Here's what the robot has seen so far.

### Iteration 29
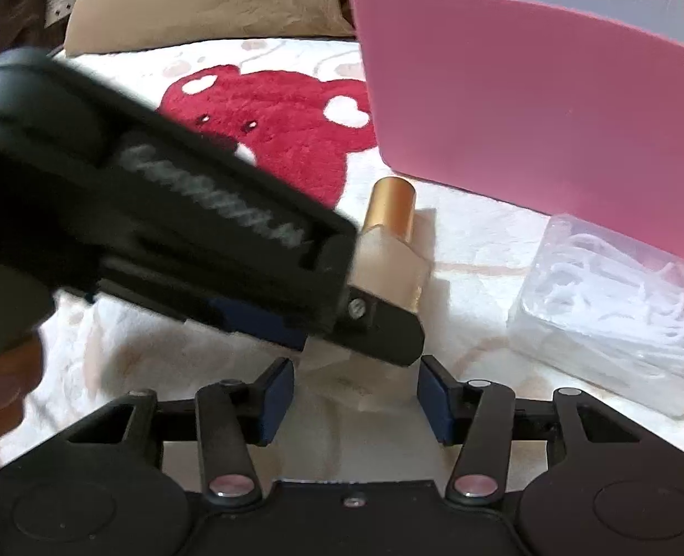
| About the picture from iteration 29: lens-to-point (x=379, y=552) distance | 45 mm |

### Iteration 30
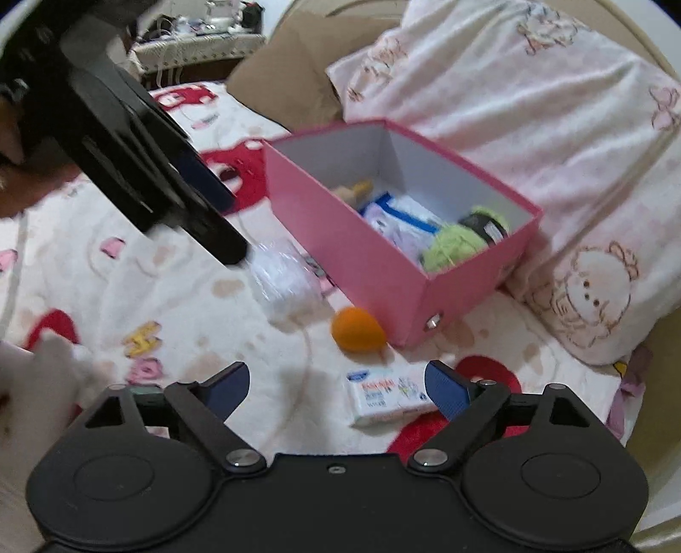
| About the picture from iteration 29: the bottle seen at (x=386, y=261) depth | 150 mm |
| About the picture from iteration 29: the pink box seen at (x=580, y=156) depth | 157 mm |
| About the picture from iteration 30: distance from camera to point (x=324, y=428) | 242 mm |
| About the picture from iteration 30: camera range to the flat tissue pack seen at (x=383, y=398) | 245 mm |
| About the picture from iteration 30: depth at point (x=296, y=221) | 375 mm |
